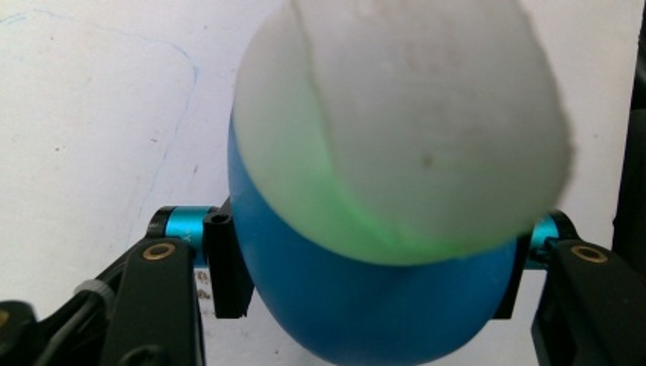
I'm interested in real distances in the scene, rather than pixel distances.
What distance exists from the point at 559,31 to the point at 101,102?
0.345 metres

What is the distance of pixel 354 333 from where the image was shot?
74mm

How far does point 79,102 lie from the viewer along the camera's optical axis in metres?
0.245

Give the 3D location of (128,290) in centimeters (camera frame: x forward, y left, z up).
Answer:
(6.1, 3.6, -2.0)

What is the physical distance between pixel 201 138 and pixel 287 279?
0.186m

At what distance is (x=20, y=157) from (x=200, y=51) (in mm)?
150

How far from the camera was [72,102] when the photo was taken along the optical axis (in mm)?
246

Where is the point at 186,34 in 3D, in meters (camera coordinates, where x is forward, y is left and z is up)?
(0.255, 0.106, 0.115)

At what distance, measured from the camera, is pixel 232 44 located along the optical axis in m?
0.251

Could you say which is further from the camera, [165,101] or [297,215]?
[165,101]

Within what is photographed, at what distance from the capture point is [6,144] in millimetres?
240

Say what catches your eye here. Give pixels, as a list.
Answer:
- white cap [412,121]

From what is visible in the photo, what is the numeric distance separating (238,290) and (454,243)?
2.26 inches

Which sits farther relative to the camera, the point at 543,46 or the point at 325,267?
the point at 543,46

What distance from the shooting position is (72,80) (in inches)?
9.84

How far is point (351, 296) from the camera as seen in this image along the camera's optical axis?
0.236 feet

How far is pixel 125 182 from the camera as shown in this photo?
0.230 m

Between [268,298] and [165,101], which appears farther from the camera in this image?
[165,101]
